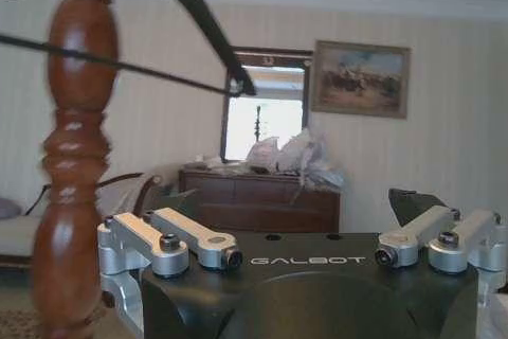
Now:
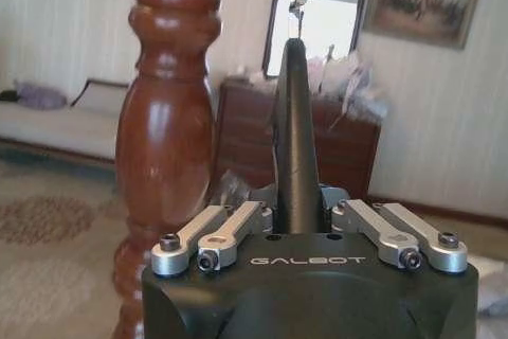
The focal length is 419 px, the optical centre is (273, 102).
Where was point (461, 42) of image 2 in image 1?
[403, 112]
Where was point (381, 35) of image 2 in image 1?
[329, 112]
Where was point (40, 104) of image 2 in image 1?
out of view
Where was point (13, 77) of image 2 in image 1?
out of view
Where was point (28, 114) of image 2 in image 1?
out of view
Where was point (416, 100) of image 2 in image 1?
[371, 170]
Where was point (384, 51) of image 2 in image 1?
[334, 127]
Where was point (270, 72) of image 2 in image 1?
[228, 158]
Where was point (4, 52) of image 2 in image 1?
out of view
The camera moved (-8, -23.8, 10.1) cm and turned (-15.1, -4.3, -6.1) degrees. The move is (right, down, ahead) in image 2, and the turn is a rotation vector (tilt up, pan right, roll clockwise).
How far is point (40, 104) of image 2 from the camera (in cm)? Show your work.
In image 1: out of view, so can't triangulate
Estimated depth ≈ 326.1 cm
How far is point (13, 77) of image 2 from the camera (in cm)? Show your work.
In image 1: out of view, so can't triangulate
Estimated depth ≈ 358.0 cm
